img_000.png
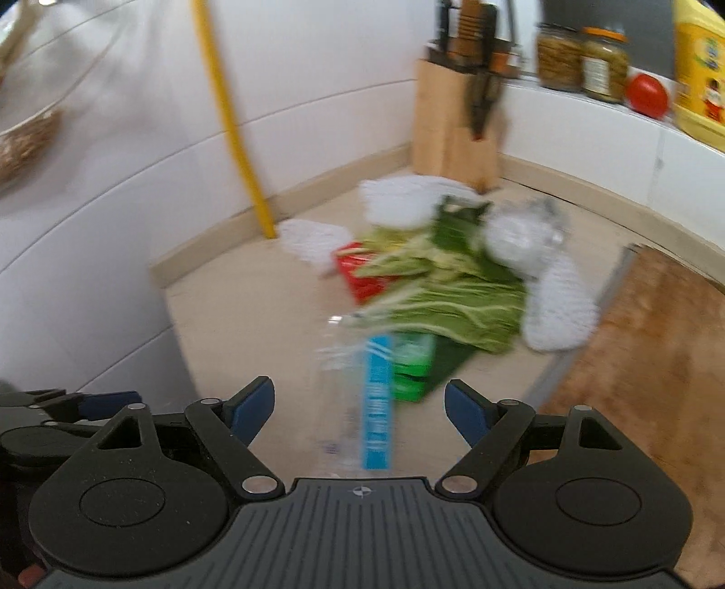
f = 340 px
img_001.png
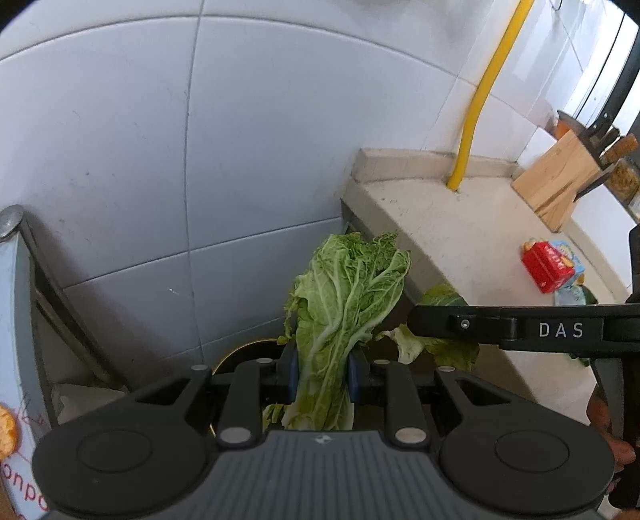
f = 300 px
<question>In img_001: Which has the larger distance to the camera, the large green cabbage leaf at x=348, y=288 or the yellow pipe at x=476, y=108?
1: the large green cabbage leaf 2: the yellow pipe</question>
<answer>2</answer>
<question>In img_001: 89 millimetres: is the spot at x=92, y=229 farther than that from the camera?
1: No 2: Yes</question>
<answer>2</answer>
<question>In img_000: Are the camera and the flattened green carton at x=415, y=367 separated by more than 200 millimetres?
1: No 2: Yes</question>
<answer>2</answer>
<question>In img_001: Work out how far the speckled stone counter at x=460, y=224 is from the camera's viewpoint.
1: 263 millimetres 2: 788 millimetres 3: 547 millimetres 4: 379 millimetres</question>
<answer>4</answer>
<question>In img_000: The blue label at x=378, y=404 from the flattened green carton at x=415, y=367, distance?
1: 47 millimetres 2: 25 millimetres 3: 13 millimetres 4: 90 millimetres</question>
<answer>1</answer>
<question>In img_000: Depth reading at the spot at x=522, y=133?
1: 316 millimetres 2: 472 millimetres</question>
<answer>2</answer>
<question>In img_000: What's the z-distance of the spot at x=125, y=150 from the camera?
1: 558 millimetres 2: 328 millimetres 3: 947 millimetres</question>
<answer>2</answer>
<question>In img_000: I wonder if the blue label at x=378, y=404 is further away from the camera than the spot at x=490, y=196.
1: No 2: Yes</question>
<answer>1</answer>
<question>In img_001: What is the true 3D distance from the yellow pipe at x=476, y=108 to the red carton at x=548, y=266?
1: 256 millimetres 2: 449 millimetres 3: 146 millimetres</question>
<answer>1</answer>
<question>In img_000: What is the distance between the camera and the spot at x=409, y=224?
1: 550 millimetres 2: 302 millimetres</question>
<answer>2</answer>
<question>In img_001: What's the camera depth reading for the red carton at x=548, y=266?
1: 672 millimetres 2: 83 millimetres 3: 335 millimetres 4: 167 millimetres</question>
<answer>3</answer>
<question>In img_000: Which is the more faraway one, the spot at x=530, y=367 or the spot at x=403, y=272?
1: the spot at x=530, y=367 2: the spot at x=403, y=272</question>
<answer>2</answer>
